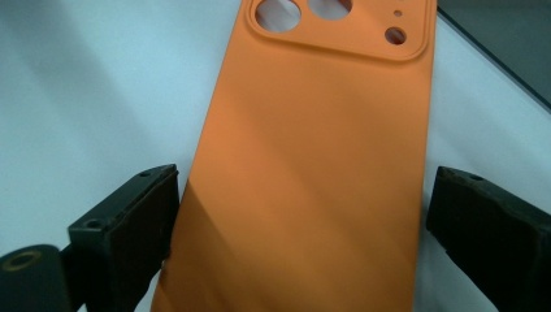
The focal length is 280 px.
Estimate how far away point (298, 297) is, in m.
0.080
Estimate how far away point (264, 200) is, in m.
0.088
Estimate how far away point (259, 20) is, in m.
0.106
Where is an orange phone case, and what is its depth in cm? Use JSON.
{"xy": [295, 238], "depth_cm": 8.5}
